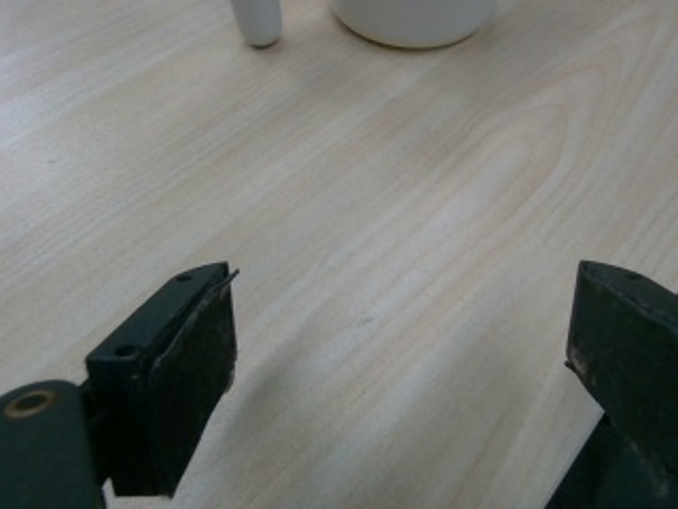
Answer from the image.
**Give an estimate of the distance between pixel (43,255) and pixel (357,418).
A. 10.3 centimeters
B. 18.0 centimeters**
A. 10.3 centimeters

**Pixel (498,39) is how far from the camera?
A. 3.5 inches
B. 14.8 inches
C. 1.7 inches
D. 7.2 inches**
D. 7.2 inches

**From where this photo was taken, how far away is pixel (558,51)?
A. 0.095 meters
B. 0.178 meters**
B. 0.178 meters

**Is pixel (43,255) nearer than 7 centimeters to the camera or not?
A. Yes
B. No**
B. No

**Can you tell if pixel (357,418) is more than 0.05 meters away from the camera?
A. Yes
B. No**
A. Yes

